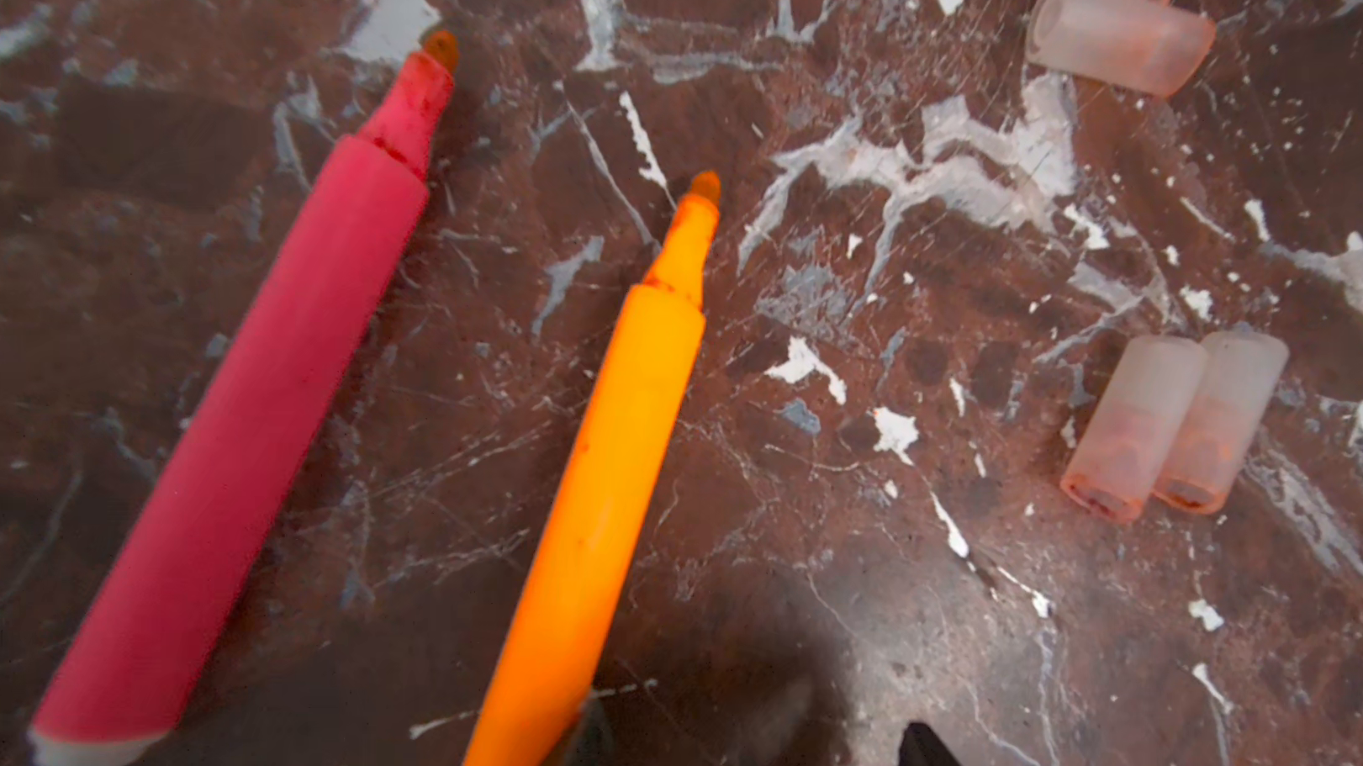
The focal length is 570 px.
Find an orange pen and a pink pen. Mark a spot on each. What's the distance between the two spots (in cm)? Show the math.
Orange pen: at (542, 679), depth ~ 9.0 cm
Pink pen: at (139, 652), depth ~ 8.3 cm
Gap across the image ~ 5.8 cm
Depth gap = 9.0 - 8.3 = 0.7 cm
Distance = sqrt(gap across the image**2 + depth gap**2) = sqrt(5.8**2 + 0.7**2) = 5.8 cm
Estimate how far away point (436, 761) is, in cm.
10.0
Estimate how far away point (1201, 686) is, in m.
0.125
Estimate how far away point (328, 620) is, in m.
0.099
